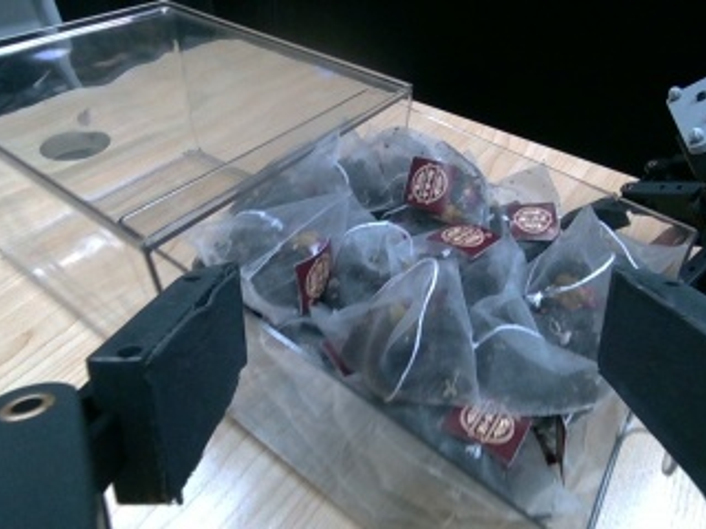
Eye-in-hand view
the depth at point column 159, row 137 in cm? Format: JSON
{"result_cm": 35.5}
How much farther from the viewer is point column 232, row 139 than point column 358, row 254 in cm? Format: JSON
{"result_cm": 17.8}
Distance of point column 234, row 433 from the lens in cm? Format: JSON
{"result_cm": 22.1}
Report the depth difference of point column 102, row 206 with respect to point column 404, row 413. I need it in cm. Format: JSON
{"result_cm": 20.2}
need distance point column 340, row 371 to point column 404, row 413
I need it in cm. Format: JSON
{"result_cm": 2.1}
How far off is point column 102, row 206 from point column 232, row 139 in cm? Format: JSON
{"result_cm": 9.9}
distance camera point column 340, row 371
I need it in cm. Format: JSON
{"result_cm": 13.6}
Measure the straight-line distance from point column 234, row 433 to point column 358, row 254. I need it in cm. Format: JSON
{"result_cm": 10.9}
